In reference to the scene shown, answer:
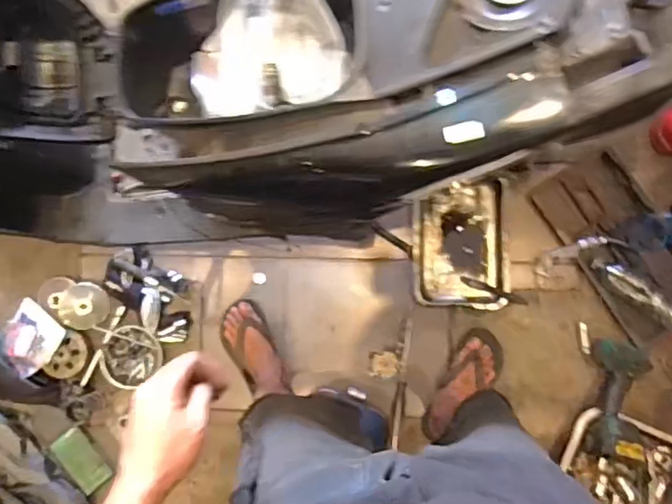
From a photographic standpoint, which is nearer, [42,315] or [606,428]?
[606,428]

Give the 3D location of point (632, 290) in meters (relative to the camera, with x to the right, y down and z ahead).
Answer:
(0.692, 0.089, 1.322)

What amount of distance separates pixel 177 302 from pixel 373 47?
97.2 centimetres

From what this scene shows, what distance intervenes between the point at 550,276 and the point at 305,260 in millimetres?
601

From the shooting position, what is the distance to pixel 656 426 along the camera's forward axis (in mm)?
1340

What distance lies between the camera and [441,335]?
1.383 m

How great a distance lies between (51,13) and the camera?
2.442ft

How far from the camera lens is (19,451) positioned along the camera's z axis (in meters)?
1.430

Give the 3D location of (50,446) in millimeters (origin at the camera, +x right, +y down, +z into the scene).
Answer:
(-717, 488, 1419)

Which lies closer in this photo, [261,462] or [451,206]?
[261,462]

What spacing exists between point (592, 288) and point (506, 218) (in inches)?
10.27

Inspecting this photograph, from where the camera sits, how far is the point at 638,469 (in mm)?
1308

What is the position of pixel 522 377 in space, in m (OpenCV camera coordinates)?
(0.438, 0.295, 1.331)

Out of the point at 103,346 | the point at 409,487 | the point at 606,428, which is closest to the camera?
the point at 409,487

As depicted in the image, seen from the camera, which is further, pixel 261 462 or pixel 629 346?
pixel 629 346

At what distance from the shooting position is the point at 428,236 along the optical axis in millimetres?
1410

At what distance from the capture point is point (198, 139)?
0.804m

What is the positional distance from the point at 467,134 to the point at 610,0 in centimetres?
22.1

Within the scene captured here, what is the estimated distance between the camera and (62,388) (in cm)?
142.7

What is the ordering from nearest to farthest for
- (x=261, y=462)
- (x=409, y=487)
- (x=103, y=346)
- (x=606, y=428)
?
1. (x=409, y=487)
2. (x=261, y=462)
3. (x=606, y=428)
4. (x=103, y=346)

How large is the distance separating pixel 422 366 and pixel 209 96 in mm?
877

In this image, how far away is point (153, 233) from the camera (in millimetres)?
1129

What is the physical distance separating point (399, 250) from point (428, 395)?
358mm
